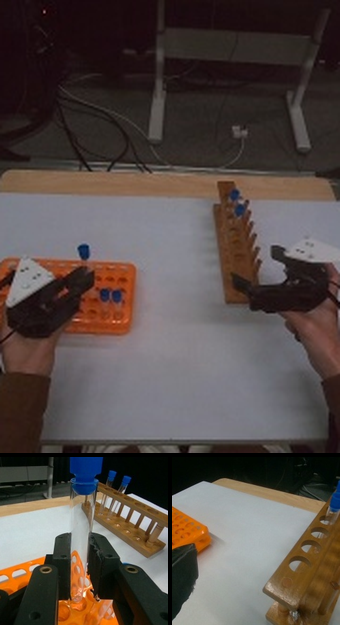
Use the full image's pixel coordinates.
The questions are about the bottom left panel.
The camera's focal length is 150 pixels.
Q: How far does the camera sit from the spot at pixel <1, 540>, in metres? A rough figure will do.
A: 0.29 m.
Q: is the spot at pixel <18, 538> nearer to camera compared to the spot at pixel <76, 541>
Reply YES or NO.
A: NO.
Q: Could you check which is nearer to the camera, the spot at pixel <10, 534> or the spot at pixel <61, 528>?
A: The spot at pixel <10, 534>.
